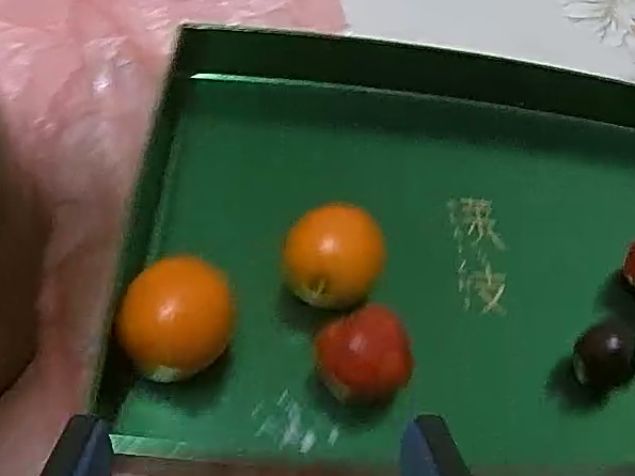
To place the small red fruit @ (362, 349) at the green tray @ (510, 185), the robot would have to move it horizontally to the right in the image.
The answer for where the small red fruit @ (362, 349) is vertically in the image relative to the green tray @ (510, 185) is down.
